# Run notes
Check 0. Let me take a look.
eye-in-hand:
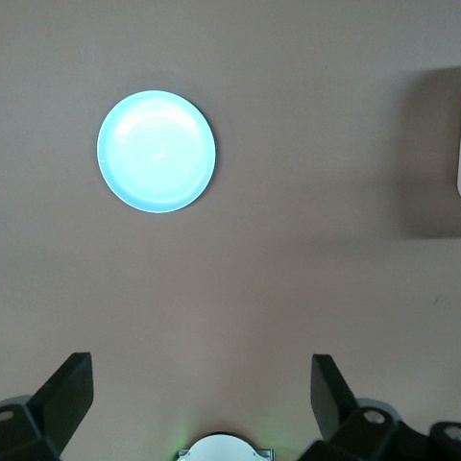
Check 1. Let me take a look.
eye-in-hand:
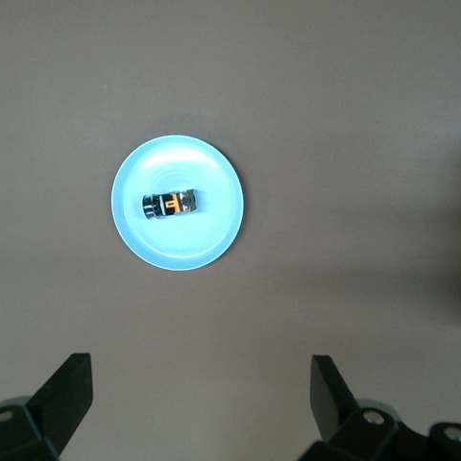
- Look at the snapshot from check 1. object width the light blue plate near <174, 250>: 0.186m
